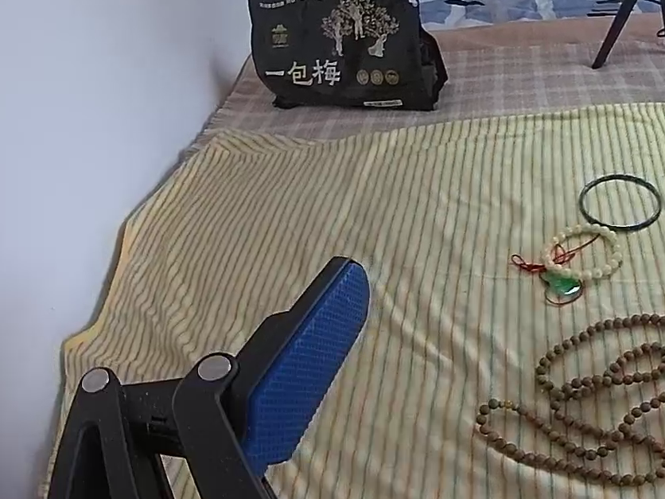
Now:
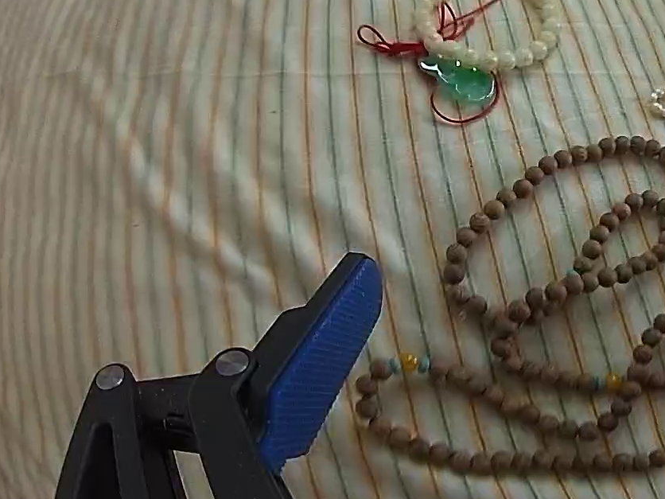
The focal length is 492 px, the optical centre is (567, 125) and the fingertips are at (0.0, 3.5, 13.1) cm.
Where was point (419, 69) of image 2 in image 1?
[541, 278]
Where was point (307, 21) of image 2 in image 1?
[485, 250]
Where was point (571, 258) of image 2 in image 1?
[603, 370]
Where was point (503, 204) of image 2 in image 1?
[572, 342]
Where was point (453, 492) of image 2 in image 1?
[510, 469]
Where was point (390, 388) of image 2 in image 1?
[496, 414]
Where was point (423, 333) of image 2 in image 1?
[520, 394]
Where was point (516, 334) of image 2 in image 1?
[565, 401]
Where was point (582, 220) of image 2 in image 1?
[614, 353]
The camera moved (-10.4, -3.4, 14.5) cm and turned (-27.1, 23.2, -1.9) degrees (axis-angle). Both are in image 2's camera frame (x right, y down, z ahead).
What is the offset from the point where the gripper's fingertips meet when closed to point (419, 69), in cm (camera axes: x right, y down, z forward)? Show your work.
Match in image 1: (541, 278)
Lens distortion: small
Without the rotation = (541, 278) rotated by (27.1, -23.2, 1.9) degrees = (324, 35)
Parallax in x = 324 - 419 = -95 px
Pixels from centre = 324 - 567 = -243 px
Depth = (focal length × move right - pixels from centre × move ahead) / parallax = (492 × (-10.4) - (-243) × 14.5) / (-95) = (-5116.8 - (-3523.5)) / (-95) = -1593.3 / (-95) = 16.8 cm
Right of the camera ≈ -5.2 cm
Down from the camera ≈ -2.0 cm
From the fingertips = (right, down, depth) - fingertips = (-5.2, -2.0, 16.8) - (0.0, 3.5, 13.1) = (-5.2, -5.5, 3.7) cm
If I closed now, would that point be between the fingertips? no
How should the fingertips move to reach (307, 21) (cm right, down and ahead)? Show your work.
Match in image 1: (485, 250)
Lens distortion: too large to triangulate
Estimated depth ≈ 17.2 cm
Right of the camera ≈ -10.3 cm
Down from the camera ≈ -4.1 cm
From the fingertips = (right, down, depth) - fingertips = (-10.3, -4.1, 17.2) - (0.0, 3.5, 13.1) = (-10.3, -7.6, 4.1) cm
If I closed now, would that point be between the fingertips? no
